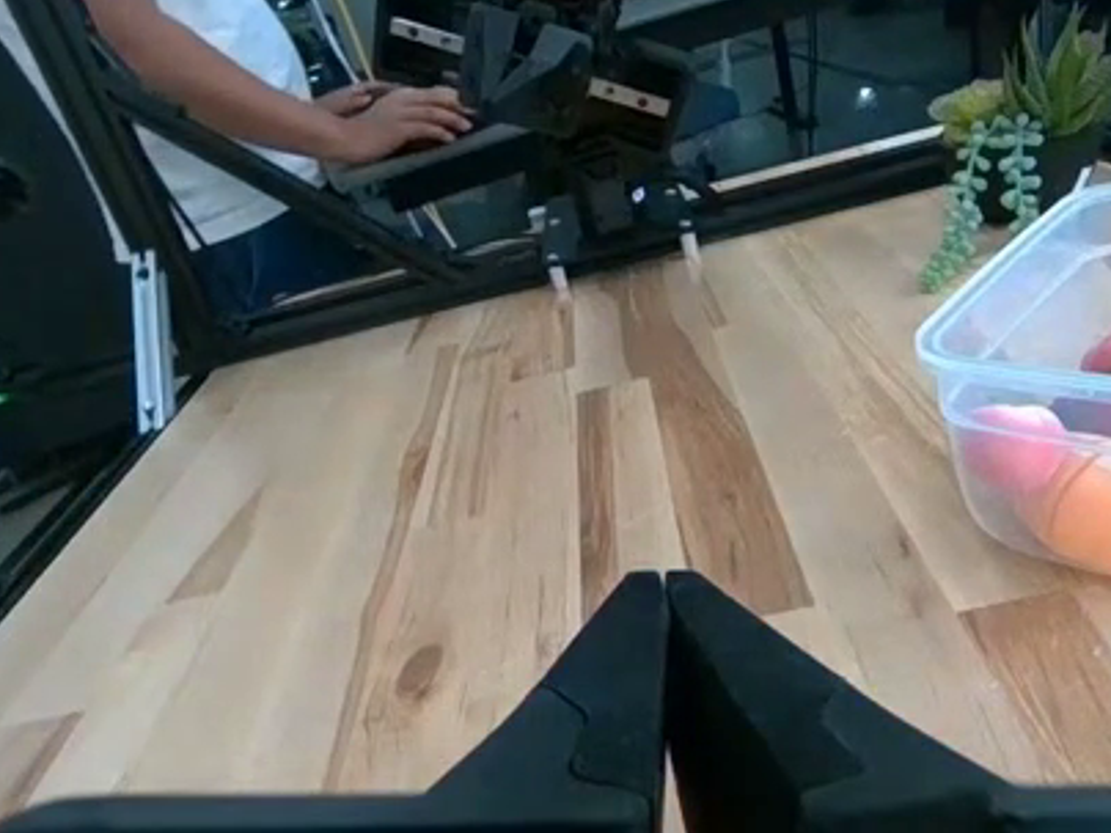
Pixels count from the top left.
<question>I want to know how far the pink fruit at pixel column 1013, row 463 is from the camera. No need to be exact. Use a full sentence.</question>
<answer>In this image, the depth of the pink fruit at pixel column 1013, row 463 is roughly 295 mm.</answer>
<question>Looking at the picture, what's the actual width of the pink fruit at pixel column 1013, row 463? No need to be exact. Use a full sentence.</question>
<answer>A gripper closing on the pink fruit at pixel column 1013, row 463 needs an opening of about 33 mm.</answer>
